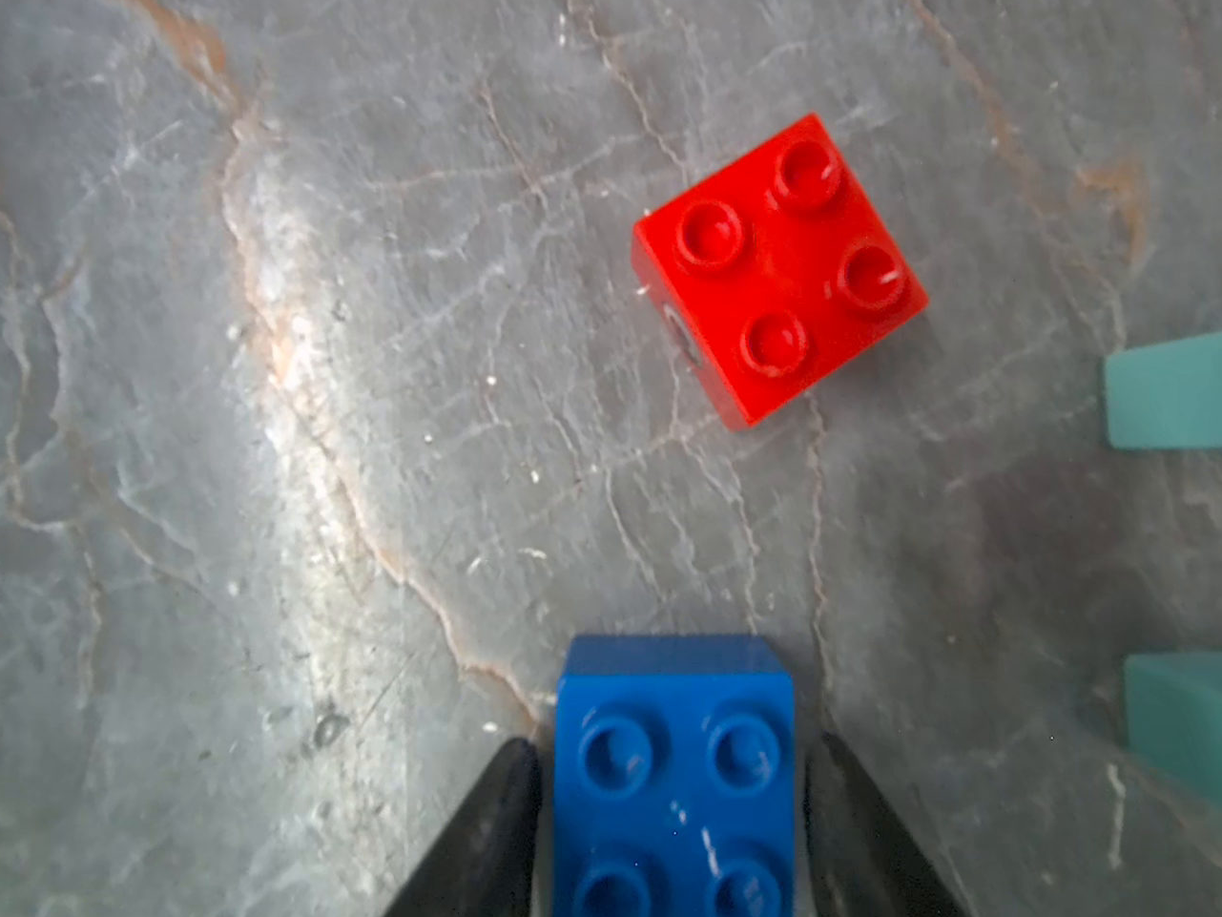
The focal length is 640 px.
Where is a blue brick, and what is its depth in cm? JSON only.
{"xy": [675, 709], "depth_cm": 8.3}
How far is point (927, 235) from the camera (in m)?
0.113
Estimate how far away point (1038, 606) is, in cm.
10.8
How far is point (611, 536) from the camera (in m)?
0.105
